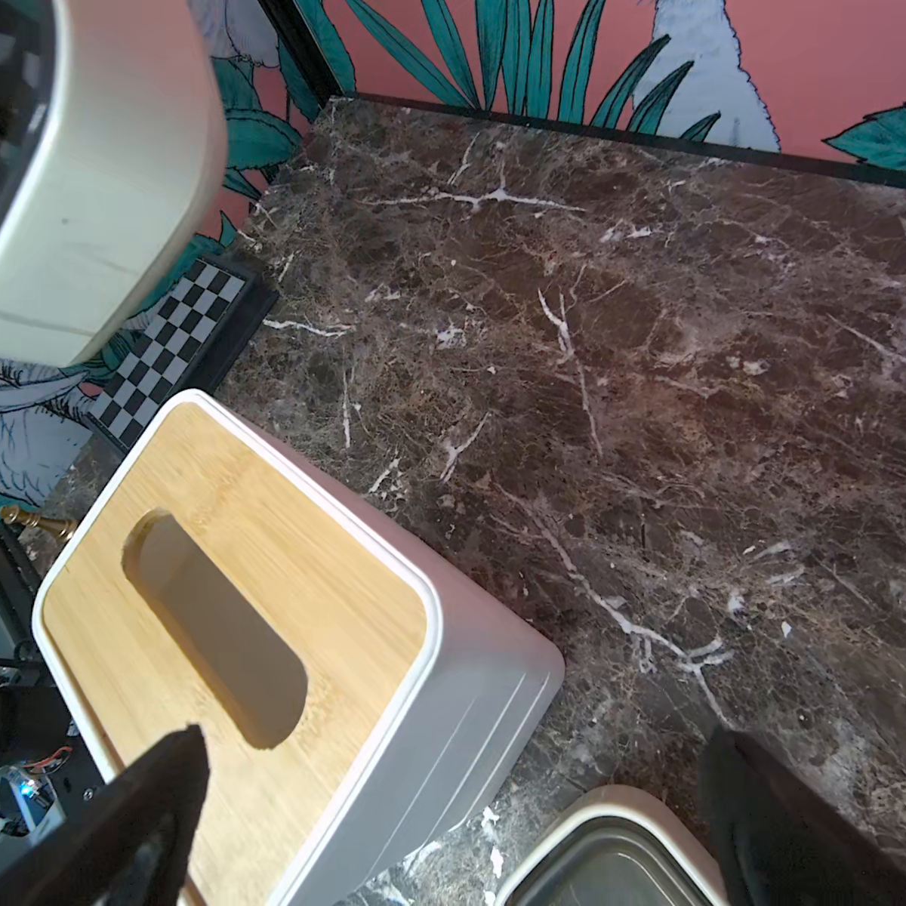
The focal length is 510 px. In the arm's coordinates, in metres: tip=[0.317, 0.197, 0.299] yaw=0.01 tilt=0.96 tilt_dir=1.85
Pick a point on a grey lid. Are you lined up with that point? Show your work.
Grey lid: at (609, 863)
Going straight down, the gripper lands at: (603, 736)
Gap right in the image ≈ 0.002 m
Gap up in the image ≈ -0.053 m
Image right, in the arm's axes = (cos(yaw), sin(yaw)) = (cos(0.01), sin(0.01)) = (1.000, 0.010)
Image up, in the arm's axes = (-sin(yaw), cos(yaw)) = (-0.010, 1.000)
Move = gap right * image right + gap up * image up = 0.002 * (1.000, 0.010) + (-0.053) * (-0.010, 1.000) = (0.003, -0.053) m
Target = tip + move = (0.317, 0.197) + (0.003, -0.053) = (0.320, 0.144) m
Distance to move = sqrt(0.003^2 + (-0.053)^2) = 0.053 m
Lined up (within 0.02 m)? 0.053 >= 0.02, so no
